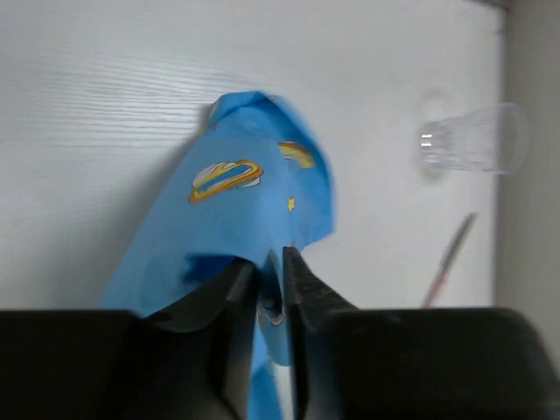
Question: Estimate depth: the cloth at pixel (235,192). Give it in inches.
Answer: Around 6.7 in

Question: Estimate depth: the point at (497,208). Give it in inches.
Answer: Around 22.4 in

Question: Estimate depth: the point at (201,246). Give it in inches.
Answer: Around 5.6 in

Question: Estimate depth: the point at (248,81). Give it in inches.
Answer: Around 11.6 in

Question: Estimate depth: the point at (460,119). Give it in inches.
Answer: Around 17.3 in

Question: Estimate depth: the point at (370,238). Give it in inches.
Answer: Around 15.8 in

